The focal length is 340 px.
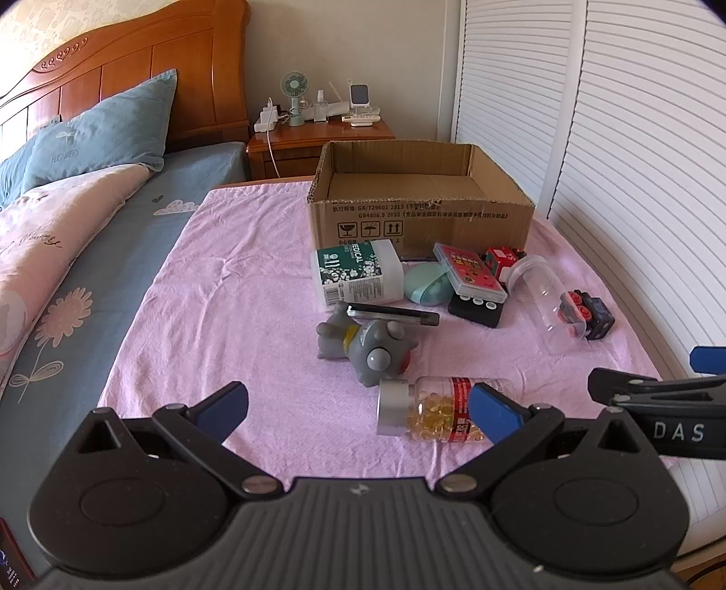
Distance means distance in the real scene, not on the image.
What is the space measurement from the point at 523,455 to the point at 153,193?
968 millimetres

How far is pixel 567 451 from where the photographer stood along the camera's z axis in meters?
0.078

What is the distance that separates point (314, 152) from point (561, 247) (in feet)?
2.648

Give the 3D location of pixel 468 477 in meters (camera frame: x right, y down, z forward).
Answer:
(0.023, 0.036, 0.061)

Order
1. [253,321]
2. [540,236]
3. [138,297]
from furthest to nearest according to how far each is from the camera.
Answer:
1. [138,297]
2. [540,236]
3. [253,321]

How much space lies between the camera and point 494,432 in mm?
108

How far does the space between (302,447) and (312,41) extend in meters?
1.365

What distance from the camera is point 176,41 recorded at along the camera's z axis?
80.6 centimetres

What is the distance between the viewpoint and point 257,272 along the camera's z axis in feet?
1.203

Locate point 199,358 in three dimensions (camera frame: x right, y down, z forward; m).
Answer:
(-0.144, 0.049, 0.279)

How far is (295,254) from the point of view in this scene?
38.9 cm

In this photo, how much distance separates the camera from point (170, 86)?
864 mm

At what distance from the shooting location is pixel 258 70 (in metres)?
1.041

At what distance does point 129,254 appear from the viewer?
551 mm

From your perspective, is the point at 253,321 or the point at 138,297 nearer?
the point at 253,321

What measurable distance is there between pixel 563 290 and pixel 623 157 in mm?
389

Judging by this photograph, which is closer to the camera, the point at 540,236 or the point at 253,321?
the point at 253,321

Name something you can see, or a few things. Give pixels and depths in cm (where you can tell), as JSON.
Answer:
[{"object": "black-and-red toy block", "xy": [590, 312], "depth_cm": 27.6}, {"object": "green-and-white medical box", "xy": [356, 277], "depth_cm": 29.6}, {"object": "nightstand", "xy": [317, 132], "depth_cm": 99.5}, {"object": "teal round case", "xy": [426, 283], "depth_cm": 31.7}, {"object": "clear jar", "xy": [547, 299]}, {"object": "pill bottle", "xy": [435, 408], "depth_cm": 19.9}]
